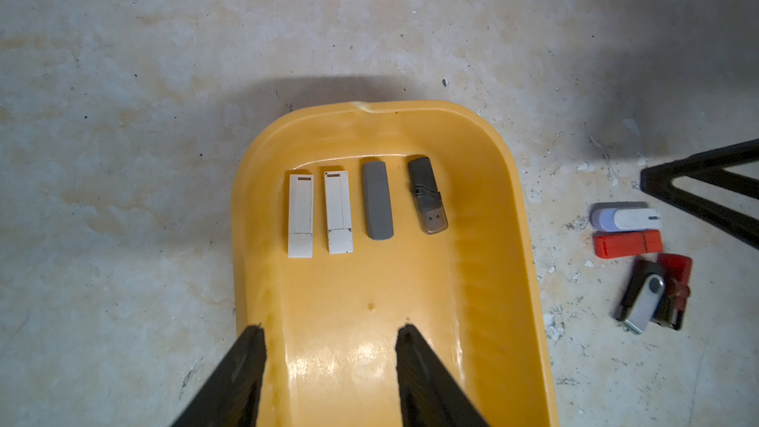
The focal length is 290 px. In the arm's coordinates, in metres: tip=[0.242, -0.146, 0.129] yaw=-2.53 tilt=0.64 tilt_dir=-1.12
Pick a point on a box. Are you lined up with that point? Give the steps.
Box: at (382, 295)
Spot straight below the gripper: (318, 277)
Gap right in the image ≈ 0.048 m
Gap up in the image ≈ -0.013 m
Image right, in the arm's axes = (cos(yaw), sin(yaw)) = (cos(-2.53), sin(-2.53)) = (-0.819, -0.574)
Image up, in the arm's axes = (-sin(yaw), cos(yaw)) = (0.574, -0.819)
Move = gap right × image right + gap up × image up = 0.048 × (-0.819, -0.574) + (-0.013) × (0.574, -0.819) = (-0.047, -0.017) m
Goal = tip + move = (0.242, -0.146) + (-0.047, -0.017) = (0.195, -0.163) m
Distance to move = √((-0.047)² + (-0.017)²) = 0.050 m
Lined up (within 0.02 m)? 0.050 ≥ 0.02, so no
